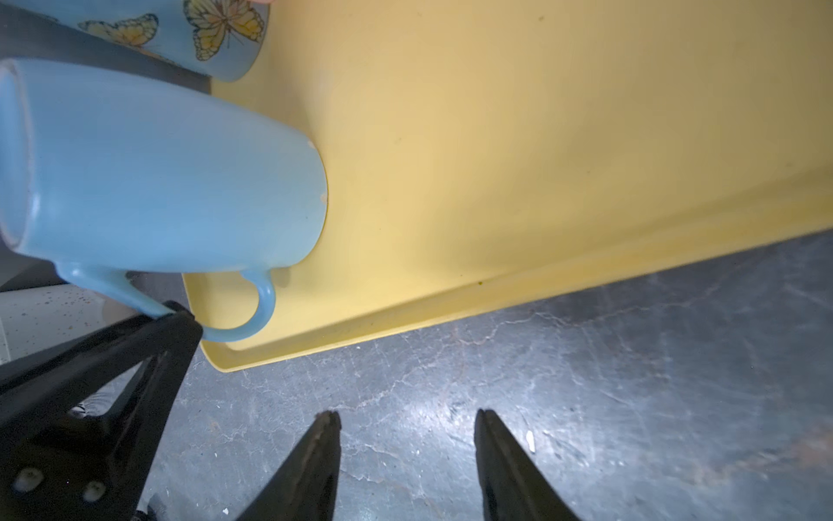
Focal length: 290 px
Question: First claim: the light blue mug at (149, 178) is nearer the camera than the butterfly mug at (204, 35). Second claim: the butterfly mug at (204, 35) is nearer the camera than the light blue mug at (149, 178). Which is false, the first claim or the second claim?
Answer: The second claim

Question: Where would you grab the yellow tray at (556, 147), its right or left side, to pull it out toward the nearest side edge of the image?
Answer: Right

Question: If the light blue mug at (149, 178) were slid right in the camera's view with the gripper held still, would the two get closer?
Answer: Yes

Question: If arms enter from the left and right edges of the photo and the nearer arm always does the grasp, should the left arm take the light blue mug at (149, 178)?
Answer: Yes

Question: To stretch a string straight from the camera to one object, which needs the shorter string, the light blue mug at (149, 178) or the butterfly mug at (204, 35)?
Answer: The light blue mug

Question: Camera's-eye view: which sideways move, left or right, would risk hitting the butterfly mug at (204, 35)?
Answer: Left

